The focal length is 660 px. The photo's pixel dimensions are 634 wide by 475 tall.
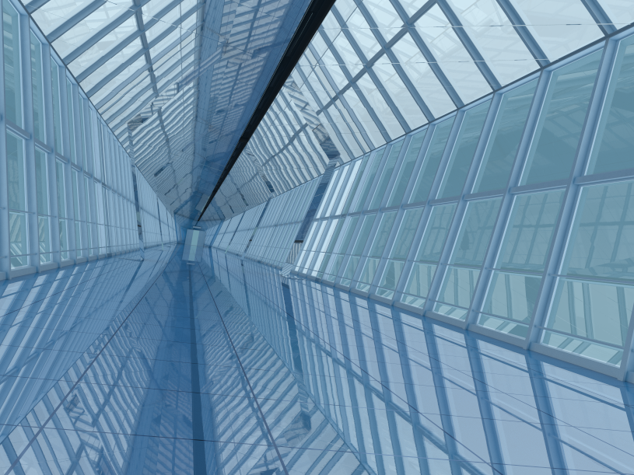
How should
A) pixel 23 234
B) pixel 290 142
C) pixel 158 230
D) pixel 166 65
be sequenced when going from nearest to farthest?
pixel 166 65, pixel 290 142, pixel 23 234, pixel 158 230

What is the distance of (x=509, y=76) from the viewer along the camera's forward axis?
12.1 metres

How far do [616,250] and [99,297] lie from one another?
114ft

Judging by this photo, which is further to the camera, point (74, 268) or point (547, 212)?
point (547, 212)

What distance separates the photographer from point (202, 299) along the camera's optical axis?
35.0 ft

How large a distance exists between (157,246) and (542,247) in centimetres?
2171

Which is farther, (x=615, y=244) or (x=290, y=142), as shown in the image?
(x=615, y=244)

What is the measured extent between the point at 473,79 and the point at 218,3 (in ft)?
19.1

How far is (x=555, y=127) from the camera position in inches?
1489

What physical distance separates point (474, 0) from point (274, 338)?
4.31 m

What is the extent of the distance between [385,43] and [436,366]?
4494mm

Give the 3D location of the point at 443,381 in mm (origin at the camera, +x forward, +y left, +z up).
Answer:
(5857, -1002, -1077)

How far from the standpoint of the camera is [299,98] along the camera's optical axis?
41.8ft

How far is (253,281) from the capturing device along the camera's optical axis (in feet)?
58.7

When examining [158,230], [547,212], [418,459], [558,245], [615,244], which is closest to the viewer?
[418,459]

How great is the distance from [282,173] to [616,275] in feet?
65.3

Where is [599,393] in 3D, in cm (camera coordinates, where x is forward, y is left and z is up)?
(626, -239, -125)

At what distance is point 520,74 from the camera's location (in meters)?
12.0

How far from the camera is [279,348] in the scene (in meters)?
6.53

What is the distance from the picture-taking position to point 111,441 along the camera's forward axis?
3.17m

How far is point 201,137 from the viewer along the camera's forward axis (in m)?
20.2

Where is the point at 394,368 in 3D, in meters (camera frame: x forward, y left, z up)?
(6.19, -0.66, -1.04)

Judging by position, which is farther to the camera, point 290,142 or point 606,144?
point 606,144
